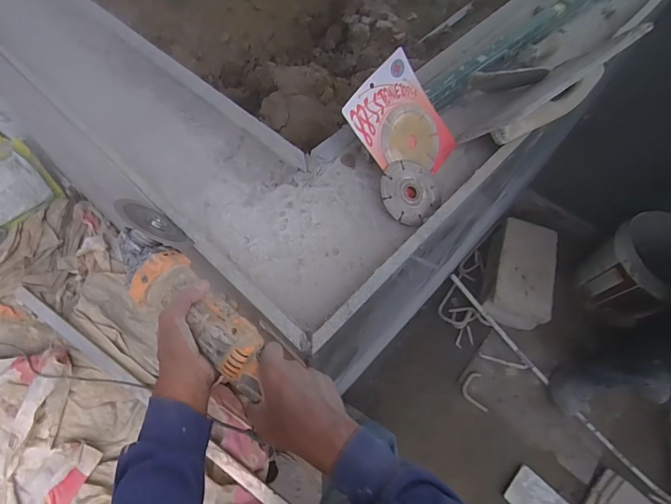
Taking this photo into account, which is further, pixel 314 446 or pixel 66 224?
pixel 66 224

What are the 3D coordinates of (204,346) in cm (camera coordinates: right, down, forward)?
(-15.0, 10.7, 42.4)

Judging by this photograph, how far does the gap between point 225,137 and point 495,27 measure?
22.04 inches

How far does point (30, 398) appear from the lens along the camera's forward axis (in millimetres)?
967

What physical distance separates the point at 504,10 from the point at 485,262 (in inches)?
35.68

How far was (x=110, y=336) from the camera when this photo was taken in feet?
3.68

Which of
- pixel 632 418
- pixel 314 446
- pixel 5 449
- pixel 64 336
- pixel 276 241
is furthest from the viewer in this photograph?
pixel 632 418

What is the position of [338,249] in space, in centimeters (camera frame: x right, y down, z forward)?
(0.1, -0.4, 54.9)

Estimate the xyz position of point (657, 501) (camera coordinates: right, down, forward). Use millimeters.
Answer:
(909, 711, 1207)

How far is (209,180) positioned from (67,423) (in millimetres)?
955

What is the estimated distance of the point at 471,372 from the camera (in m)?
1.34

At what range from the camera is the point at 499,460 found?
48.51 inches

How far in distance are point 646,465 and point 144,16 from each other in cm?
187.5

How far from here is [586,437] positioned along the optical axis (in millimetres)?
1266

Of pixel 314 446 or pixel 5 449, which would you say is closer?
pixel 314 446

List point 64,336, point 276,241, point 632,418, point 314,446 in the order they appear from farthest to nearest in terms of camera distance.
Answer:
point 632,418
point 64,336
point 276,241
point 314,446

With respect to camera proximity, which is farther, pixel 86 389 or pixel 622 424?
pixel 622 424

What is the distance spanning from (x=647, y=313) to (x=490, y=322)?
0.41 m

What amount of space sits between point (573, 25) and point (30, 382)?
1.59m

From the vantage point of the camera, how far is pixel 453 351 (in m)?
1.39

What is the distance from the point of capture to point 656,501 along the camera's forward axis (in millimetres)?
1210

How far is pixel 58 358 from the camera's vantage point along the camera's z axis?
3.441ft

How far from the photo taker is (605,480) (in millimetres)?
1213
